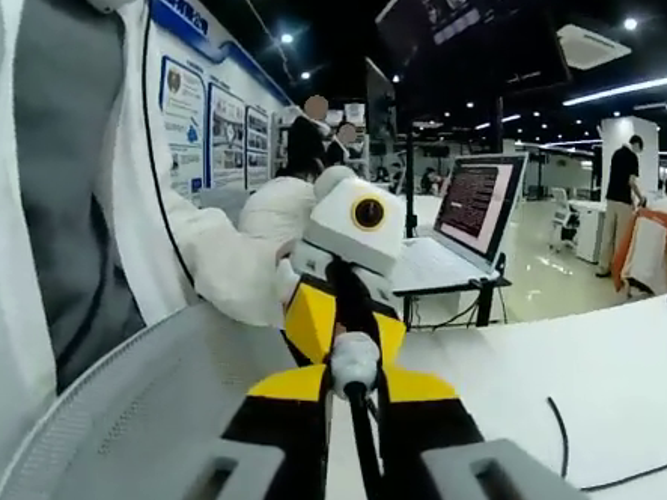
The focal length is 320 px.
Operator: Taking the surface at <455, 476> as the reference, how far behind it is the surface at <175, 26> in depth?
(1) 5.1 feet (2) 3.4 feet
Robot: 1
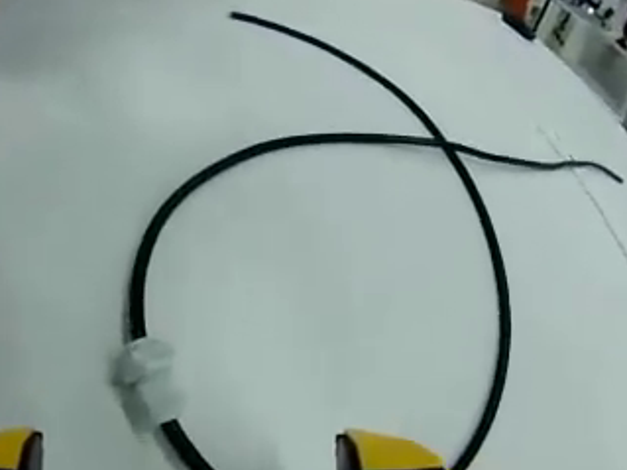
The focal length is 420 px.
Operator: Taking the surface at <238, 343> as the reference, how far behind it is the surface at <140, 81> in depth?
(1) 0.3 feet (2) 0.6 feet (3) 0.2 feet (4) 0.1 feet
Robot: 1
